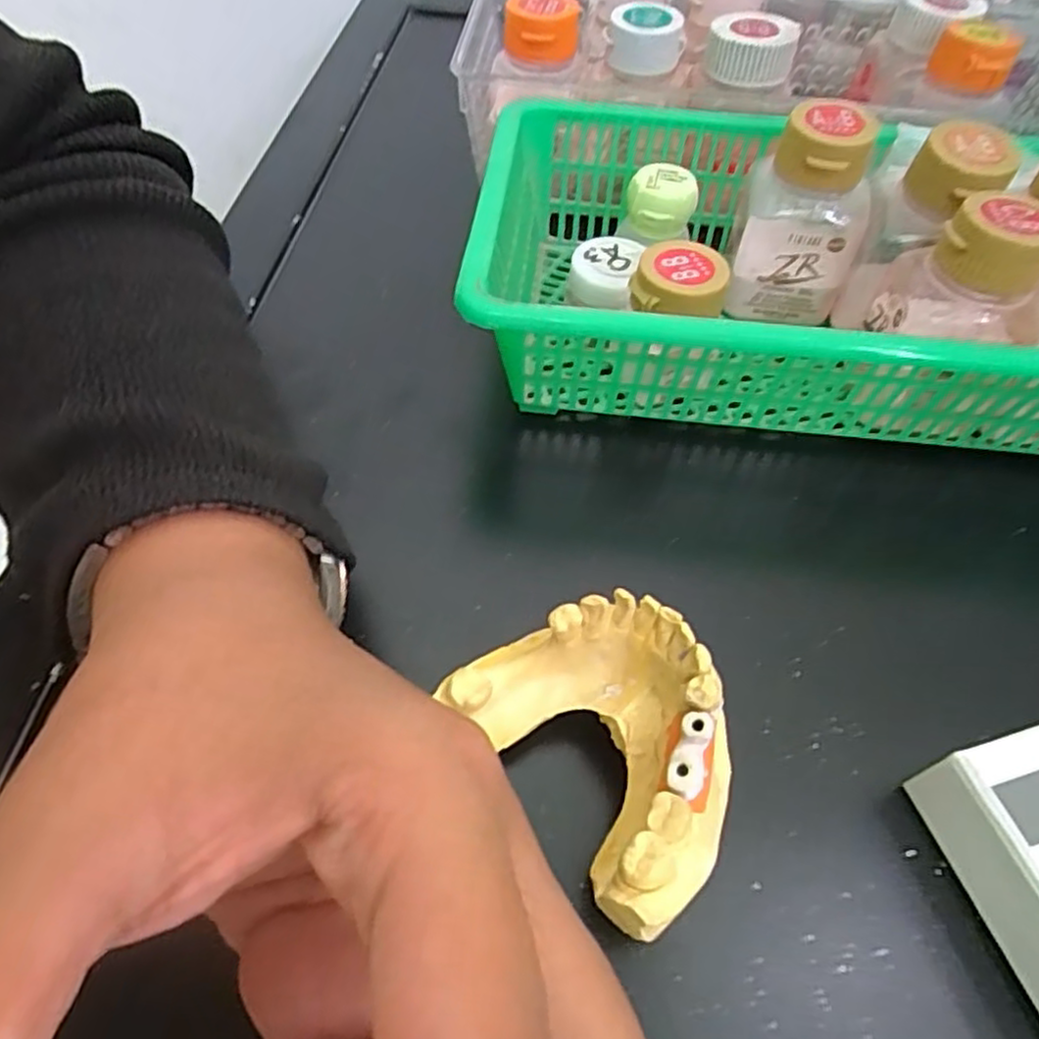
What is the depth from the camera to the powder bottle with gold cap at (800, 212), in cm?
25.6
